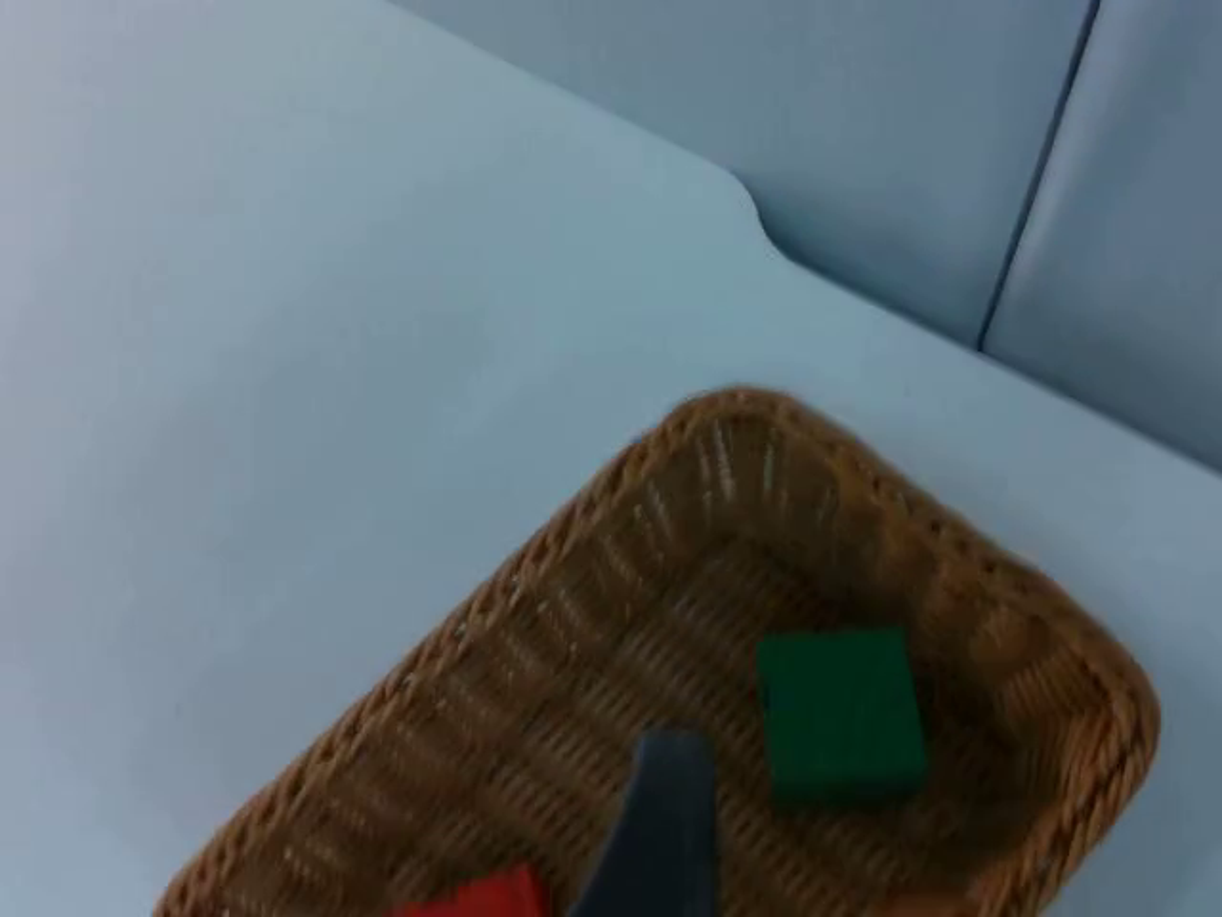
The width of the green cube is 4.7 centimeters.
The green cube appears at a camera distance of 36.5 centimeters.
